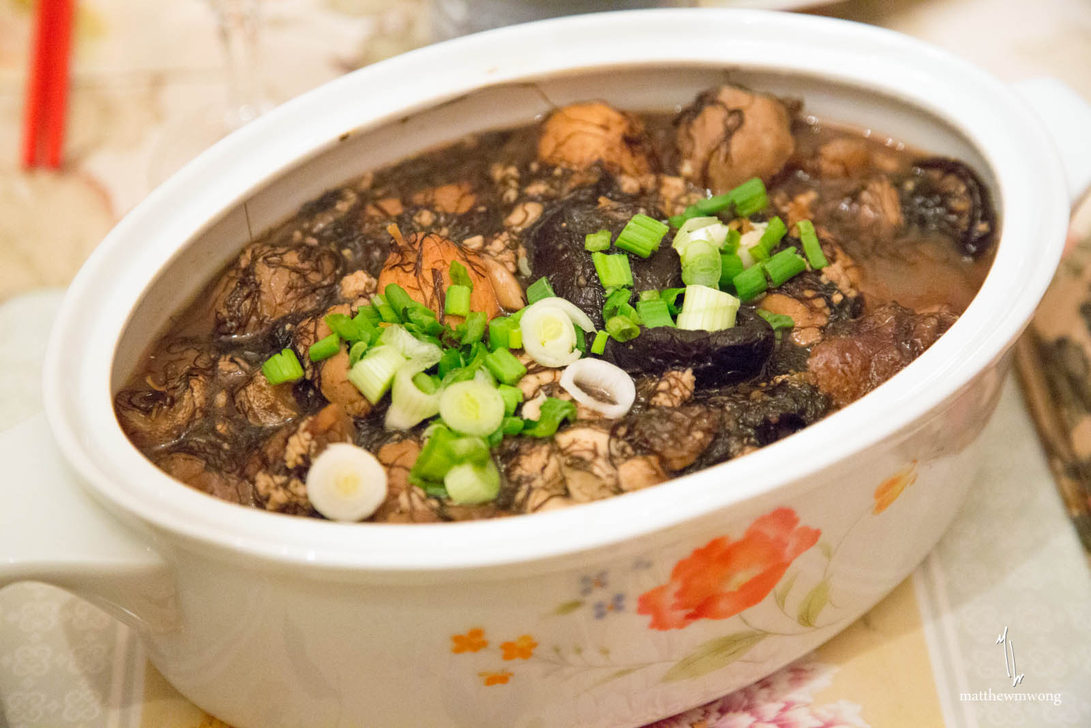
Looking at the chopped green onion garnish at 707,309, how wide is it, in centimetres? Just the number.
1.4
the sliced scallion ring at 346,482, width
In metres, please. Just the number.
0.019
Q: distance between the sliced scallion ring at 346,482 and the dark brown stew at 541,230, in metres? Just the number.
0.101
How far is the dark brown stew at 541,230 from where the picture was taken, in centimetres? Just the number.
39.3
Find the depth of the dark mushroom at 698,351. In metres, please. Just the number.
0.359
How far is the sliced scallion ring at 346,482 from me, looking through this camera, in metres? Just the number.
0.329
